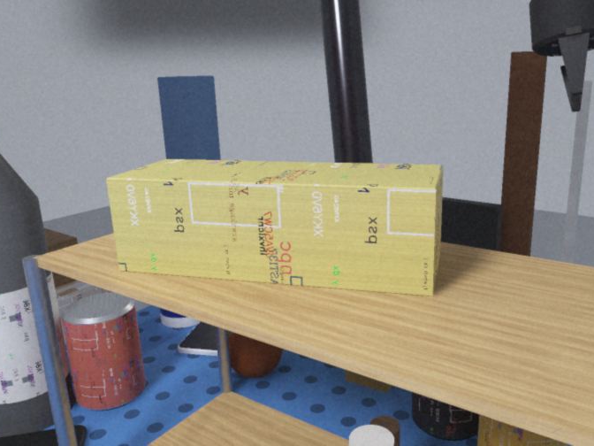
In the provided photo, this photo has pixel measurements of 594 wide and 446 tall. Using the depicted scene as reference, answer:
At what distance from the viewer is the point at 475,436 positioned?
52.1cm

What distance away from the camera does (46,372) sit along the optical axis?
1.423ft

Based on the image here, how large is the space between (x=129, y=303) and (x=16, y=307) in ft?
0.358

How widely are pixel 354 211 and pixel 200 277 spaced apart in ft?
0.377

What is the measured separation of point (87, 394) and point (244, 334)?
37.6 centimetres

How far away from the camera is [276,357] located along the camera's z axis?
624 millimetres

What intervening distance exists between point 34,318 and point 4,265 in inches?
4.99

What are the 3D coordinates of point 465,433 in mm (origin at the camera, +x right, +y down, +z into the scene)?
(162, 202, 511)

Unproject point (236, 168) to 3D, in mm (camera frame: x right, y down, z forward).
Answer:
(-41, -37, 375)

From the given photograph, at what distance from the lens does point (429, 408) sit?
1.689 feet

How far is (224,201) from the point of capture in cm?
33.7

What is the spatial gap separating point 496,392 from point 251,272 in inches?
6.78

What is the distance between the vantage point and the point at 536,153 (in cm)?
259.5

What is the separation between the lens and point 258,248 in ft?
1.112

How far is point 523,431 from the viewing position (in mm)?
424

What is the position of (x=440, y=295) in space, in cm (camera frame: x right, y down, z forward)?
(8.5, 4.3, 31.5)

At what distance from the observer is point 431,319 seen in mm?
285
